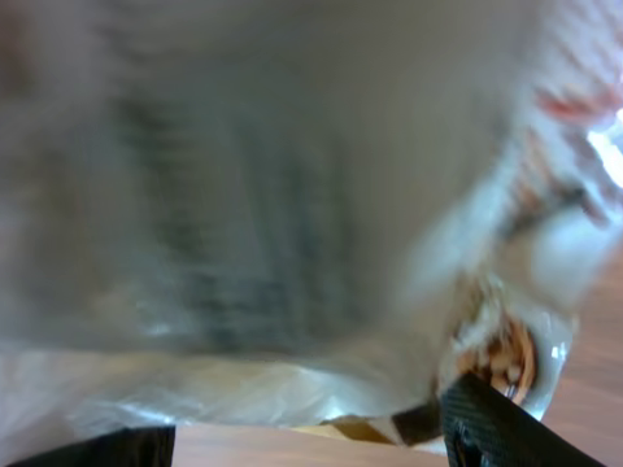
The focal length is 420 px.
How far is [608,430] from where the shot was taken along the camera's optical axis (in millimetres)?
151

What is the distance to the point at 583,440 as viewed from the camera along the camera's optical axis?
15.5 centimetres

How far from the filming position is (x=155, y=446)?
84 mm

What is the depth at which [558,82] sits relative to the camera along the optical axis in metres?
0.066

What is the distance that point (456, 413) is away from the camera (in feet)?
0.276

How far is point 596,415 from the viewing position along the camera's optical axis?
14.4 centimetres

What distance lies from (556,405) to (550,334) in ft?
0.152

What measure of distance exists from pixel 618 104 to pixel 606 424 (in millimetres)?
133

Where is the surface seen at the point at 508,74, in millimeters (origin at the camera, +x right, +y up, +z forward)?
(32, 25, 66)

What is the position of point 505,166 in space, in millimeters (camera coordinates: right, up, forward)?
(36, 13, 78)

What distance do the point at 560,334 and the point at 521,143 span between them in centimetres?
6.4

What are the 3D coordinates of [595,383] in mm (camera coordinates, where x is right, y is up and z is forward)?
(90, -47, 130)

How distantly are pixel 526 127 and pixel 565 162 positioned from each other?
0.012 metres

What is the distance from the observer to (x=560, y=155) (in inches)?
2.97

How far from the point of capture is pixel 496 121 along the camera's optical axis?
2.83 inches

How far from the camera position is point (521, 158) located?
7.7 cm

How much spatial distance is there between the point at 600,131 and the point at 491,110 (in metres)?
0.020

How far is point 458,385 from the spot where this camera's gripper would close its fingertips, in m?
0.030
